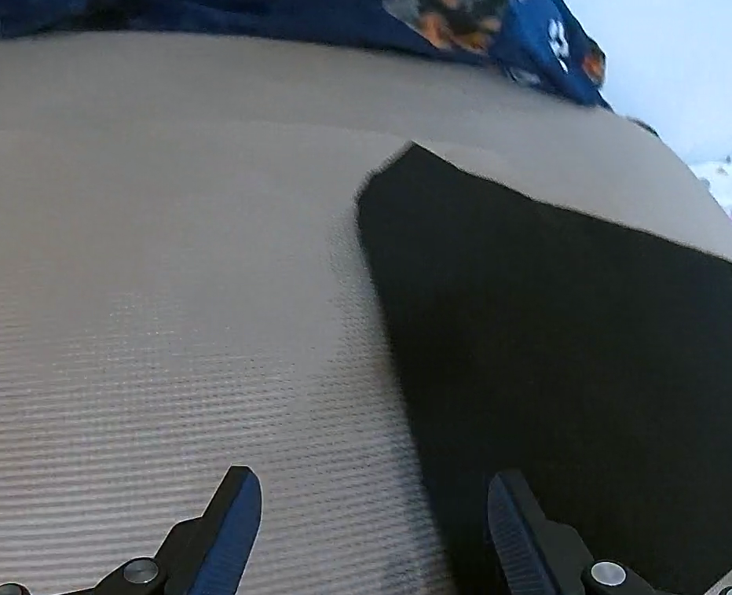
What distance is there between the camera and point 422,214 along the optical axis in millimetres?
240

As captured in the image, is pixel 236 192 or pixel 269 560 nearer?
pixel 269 560

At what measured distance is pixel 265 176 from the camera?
0.837 feet

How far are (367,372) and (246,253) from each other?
0.254 ft

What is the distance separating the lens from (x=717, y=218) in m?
0.543

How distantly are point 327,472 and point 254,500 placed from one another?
5.8 cm

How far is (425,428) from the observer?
0.591 feet

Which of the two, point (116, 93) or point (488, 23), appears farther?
point (488, 23)

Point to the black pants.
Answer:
[575,354]

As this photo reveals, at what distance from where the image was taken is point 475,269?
22.0 centimetres

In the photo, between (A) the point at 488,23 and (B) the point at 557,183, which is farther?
(A) the point at 488,23

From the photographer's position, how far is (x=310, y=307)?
20.6cm

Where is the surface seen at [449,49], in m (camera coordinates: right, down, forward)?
(0.088, -0.268, 0.464)

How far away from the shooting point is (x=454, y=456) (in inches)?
6.72

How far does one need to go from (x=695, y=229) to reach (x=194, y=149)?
20.44 inches

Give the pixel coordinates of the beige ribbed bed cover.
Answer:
(56, 331)

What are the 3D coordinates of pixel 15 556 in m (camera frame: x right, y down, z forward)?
(-0.111, 0.076, 0.104)

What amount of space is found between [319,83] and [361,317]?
230 mm

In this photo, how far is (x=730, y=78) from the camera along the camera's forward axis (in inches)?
27.05
